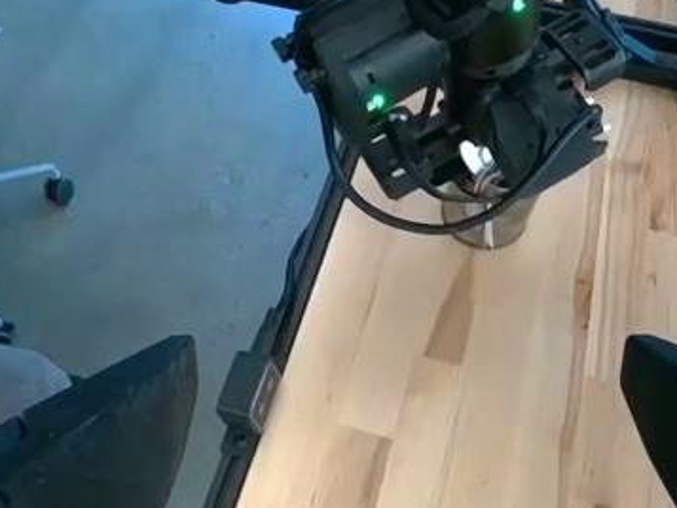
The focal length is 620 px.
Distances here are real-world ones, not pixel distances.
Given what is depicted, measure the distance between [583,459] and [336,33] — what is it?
1.161 feet

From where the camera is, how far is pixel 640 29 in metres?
0.648

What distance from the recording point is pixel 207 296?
147.1 cm

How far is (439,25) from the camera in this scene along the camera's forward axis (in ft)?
0.945

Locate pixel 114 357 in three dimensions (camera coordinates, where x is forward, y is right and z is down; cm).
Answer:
(140.6, -50.3, 23.3)

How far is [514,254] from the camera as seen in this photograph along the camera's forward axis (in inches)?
21.10

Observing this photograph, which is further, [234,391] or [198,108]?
[198,108]

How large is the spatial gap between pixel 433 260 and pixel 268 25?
159.5 centimetres

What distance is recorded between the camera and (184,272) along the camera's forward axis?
4.931 feet

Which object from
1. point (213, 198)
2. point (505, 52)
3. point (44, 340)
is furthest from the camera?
point (213, 198)

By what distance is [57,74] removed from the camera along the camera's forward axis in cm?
183.4

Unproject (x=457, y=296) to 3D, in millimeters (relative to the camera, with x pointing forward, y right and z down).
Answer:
(517, 102, 36)

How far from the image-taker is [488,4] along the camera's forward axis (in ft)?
0.895

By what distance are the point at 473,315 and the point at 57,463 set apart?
46.4 centimetres

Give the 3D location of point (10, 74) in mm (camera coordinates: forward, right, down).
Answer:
(1839, -965, -528)

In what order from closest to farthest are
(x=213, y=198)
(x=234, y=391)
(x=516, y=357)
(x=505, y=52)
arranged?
1. (x=505, y=52)
2. (x=234, y=391)
3. (x=516, y=357)
4. (x=213, y=198)

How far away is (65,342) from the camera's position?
1425mm

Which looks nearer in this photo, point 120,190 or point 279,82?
point 120,190

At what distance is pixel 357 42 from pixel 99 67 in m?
1.763

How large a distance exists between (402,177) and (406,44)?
10.8 centimetres

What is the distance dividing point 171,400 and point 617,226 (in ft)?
1.753

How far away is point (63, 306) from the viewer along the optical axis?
1.465m

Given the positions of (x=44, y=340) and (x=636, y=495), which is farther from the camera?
(x=44, y=340)
